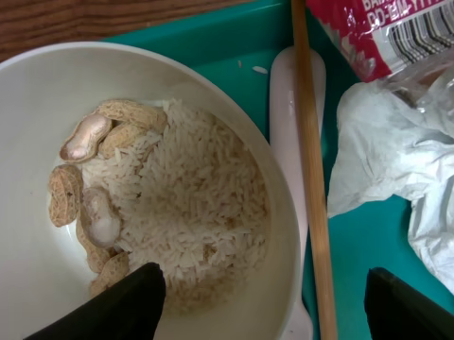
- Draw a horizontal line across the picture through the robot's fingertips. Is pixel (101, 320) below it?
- Yes.
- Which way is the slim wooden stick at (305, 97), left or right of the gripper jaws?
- My answer: right.
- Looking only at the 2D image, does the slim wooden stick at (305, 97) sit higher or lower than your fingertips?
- The slim wooden stick at (305, 97) is higher in the 2D image.
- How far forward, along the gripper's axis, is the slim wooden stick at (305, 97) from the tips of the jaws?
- Approx. 1.7 inches.
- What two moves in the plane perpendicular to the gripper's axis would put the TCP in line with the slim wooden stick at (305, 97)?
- You'd move 0.6 inches right and 1.8 inches up.
